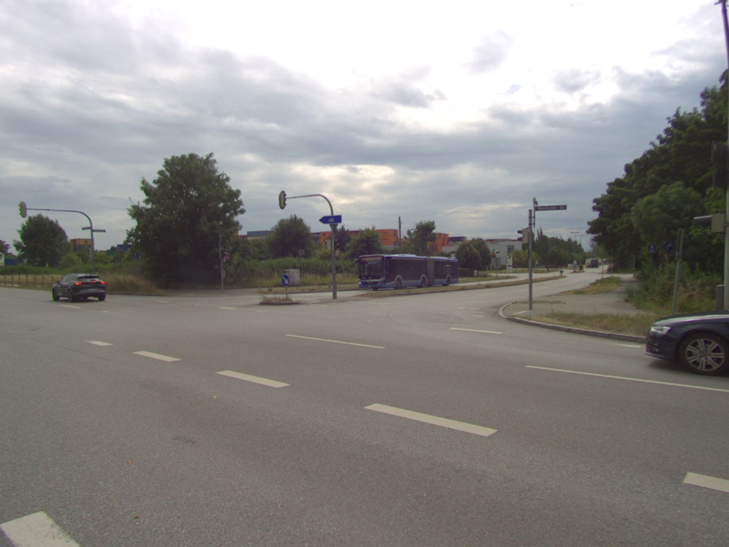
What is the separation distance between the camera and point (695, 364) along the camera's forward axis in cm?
808

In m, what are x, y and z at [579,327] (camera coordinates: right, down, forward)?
(5.35, 1.31, 12.29)

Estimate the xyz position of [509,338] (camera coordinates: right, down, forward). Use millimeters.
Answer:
(3287, 1450, 11157)

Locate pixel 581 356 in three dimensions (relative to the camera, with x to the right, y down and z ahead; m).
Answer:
(3.86, 1.43, 8.81)

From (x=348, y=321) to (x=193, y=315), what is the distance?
241 inches

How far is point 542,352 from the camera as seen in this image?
30.0 ft

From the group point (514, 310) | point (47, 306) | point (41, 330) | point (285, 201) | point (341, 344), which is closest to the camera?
point (341, 344)

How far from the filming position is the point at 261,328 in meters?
12.9

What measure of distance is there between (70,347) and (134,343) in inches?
48.1

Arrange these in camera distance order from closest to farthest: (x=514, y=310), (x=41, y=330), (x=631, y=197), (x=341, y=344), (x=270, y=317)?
(x=341, y=344) → (x=41, y=330) → (x=270, y=317) → (x=514, y=310) → (x=631, y=197)

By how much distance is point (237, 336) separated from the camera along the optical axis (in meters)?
11.4

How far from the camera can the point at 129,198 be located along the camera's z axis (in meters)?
37.4

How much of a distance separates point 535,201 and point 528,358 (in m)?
11.7

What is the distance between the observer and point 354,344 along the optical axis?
10056 millimetres

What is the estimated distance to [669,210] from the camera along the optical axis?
87.6ft

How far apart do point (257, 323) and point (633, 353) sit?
9661mm

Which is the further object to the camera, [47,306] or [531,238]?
[47,306]

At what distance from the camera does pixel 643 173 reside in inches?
1234

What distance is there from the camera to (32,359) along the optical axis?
26.9 feet

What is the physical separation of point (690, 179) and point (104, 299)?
34.5 metres

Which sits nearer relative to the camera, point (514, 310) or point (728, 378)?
point (728, 378)

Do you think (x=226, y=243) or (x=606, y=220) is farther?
(x=226, y=243)

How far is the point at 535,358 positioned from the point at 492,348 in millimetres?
1093
